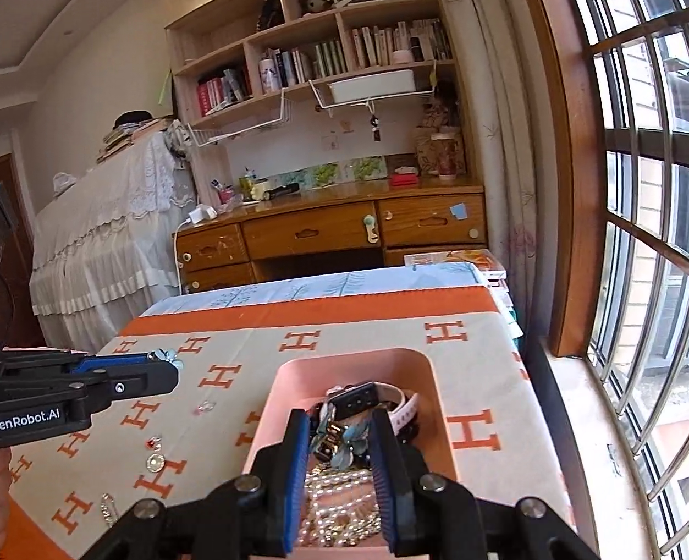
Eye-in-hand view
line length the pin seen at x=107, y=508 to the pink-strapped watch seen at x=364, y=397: 25.5 centimetres
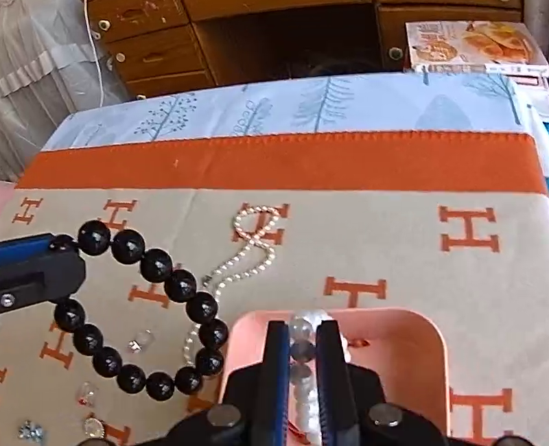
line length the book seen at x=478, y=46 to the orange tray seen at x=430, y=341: 60.9 centimetres
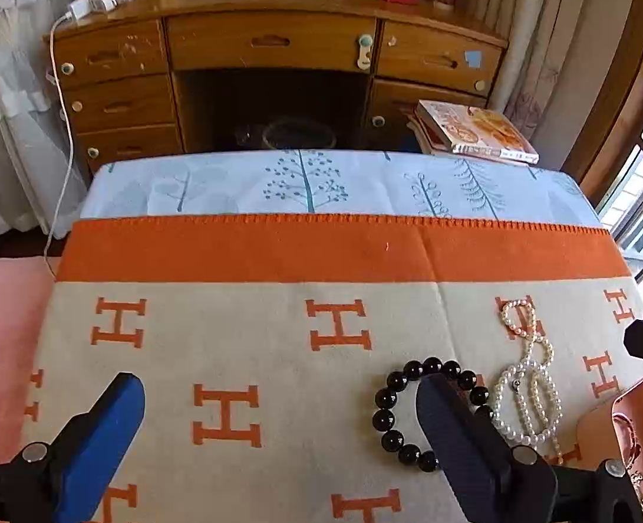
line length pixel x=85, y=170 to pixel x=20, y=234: 40.8 centimetres
